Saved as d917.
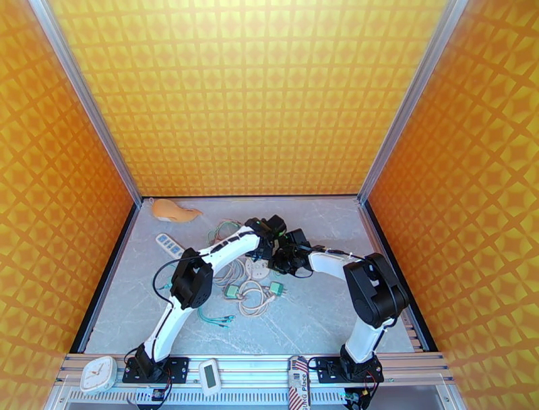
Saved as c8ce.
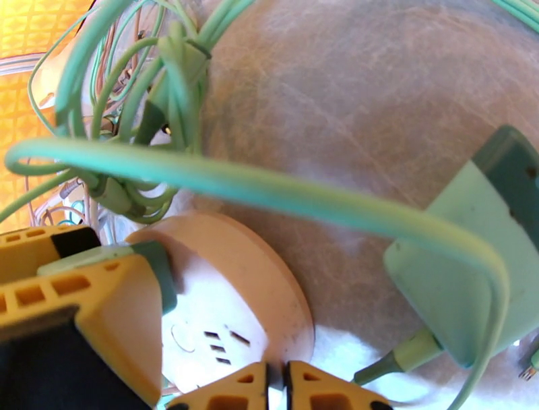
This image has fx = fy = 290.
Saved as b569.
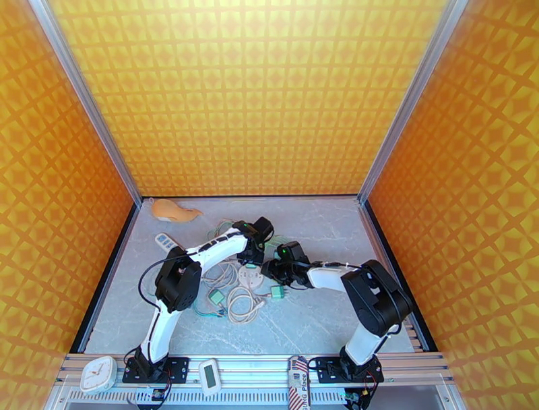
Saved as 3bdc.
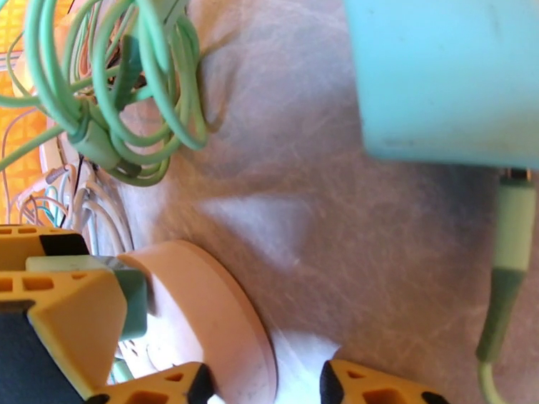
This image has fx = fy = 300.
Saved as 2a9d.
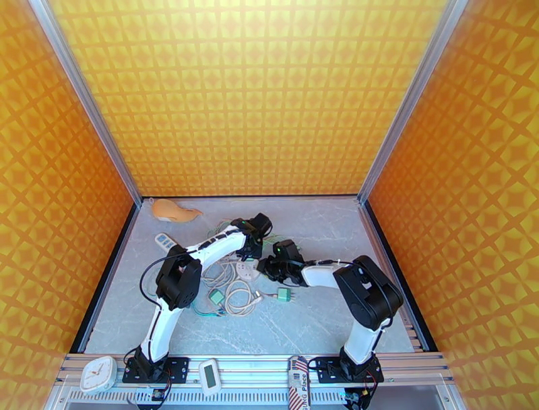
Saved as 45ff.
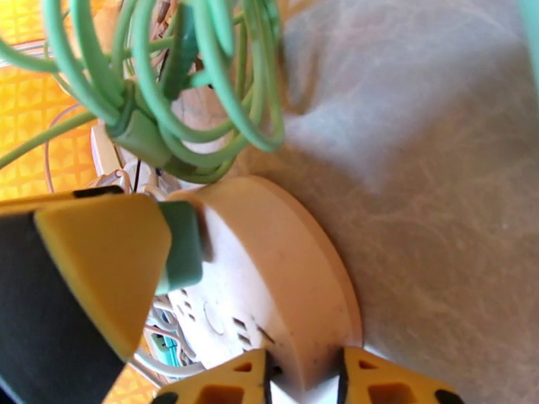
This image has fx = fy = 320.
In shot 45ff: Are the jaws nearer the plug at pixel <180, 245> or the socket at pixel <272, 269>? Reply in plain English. The hand is nearer to either the plug at pixel <180, 245> or the socket at pixel <272, 269>, and that one is the socket.
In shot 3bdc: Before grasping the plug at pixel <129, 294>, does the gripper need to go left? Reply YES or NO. YES.
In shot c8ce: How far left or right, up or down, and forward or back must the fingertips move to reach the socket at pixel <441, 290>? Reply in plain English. For the jaws to reach the socket at pixel <441, 290>, they need to travel 0.031 m to the right, 0.049 m up and 0.020 m back.
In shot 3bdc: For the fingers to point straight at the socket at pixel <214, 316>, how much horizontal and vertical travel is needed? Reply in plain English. The lateral and vertical move bringing the gripper in line with the socket at pixel <214, 316> is 0.018 m to the left and 0.010 m up.
